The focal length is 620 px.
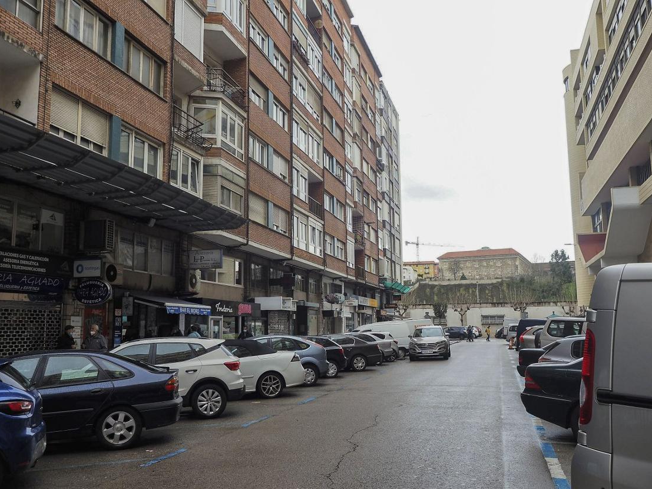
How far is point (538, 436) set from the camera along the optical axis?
929cm

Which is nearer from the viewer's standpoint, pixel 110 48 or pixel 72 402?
pixel 72 402

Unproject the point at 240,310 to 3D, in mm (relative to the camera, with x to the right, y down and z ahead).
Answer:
(-3605, 2755, 26259)

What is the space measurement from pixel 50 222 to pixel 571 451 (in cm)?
1349

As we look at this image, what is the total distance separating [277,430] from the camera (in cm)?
993

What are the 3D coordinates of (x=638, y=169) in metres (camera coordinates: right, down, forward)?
(15.00, -3.58, 29.81)

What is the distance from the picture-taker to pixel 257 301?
28.1 m

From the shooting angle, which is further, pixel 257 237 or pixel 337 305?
pixel 337 305

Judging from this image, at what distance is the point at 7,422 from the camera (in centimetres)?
619

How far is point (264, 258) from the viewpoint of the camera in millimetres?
29952

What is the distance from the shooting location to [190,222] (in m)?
20.7

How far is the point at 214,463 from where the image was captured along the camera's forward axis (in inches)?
298

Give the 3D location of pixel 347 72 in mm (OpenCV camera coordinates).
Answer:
(1656, -13402, 48763)

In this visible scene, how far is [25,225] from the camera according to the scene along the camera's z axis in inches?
608

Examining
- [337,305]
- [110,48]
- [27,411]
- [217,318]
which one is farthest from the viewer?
[337,305]

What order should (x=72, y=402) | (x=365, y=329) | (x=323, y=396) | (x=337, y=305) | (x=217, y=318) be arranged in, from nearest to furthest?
1. (x=72, y=402)
2. (x=323, y=396)
3. (x=217, y=318)
4. (x=365, y=329)
5. (x=337, y=305)

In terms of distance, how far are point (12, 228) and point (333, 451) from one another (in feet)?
35.2

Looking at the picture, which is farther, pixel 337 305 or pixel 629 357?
pixel 337 305

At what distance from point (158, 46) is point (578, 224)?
42.0 metres

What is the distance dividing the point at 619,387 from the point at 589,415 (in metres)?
0.30

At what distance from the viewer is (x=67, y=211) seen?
16696 millimetres

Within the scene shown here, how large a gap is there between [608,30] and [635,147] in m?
11.0

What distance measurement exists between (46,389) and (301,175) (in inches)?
1077
